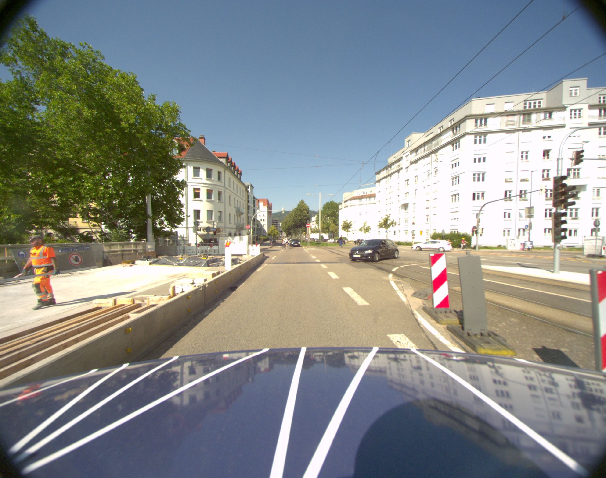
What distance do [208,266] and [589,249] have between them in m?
32.9

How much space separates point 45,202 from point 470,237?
150 ft

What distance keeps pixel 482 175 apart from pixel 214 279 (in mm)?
40669

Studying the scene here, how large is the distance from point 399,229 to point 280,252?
36.2m

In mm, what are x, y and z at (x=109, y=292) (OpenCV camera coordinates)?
(-6817, 1778, 7433)

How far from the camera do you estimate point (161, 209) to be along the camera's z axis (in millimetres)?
19283

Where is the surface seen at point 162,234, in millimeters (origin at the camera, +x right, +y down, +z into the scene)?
(-12969, -602, 19442)

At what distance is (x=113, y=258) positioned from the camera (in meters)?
14.1

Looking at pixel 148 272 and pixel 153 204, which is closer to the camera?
pixel 148 272

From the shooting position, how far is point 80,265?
1159 centimetres

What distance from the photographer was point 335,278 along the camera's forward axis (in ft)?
28.7

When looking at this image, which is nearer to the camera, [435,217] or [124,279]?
[124,279]

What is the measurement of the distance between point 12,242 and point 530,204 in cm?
5459

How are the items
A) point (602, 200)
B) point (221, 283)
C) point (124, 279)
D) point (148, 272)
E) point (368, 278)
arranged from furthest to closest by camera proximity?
point (602, 200), point (148, 272), point (124, 279), point (368, 278), point (221, 283)

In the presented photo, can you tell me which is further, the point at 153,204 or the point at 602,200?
the point at 602,200

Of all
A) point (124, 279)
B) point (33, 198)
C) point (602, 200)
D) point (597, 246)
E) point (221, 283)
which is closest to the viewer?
point (221, 283)

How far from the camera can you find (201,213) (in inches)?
1336

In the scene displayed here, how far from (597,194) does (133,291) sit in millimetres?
52868

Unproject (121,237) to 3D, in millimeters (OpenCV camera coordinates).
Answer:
(-13695, -281, 15951)

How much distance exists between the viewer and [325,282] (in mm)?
8070

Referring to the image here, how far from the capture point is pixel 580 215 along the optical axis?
30.1 m

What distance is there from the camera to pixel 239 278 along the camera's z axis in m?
8.41

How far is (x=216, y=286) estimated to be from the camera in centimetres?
571
